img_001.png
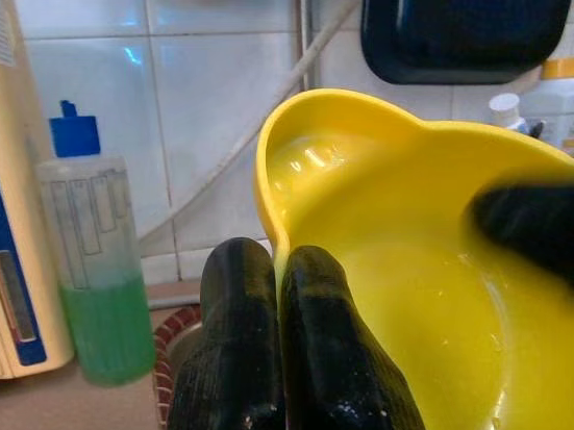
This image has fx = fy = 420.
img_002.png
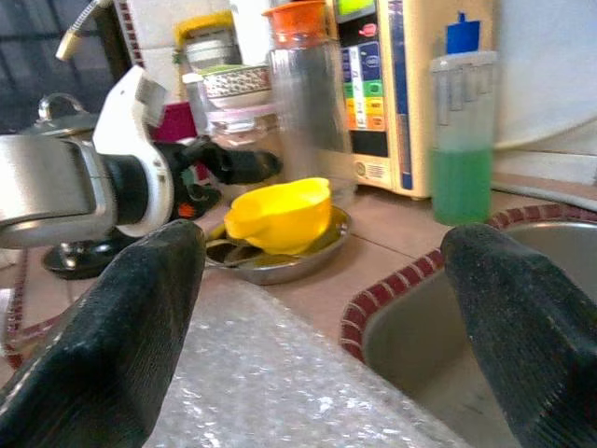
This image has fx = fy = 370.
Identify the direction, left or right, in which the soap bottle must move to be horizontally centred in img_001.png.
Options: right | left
right
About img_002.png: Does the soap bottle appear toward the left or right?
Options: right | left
right
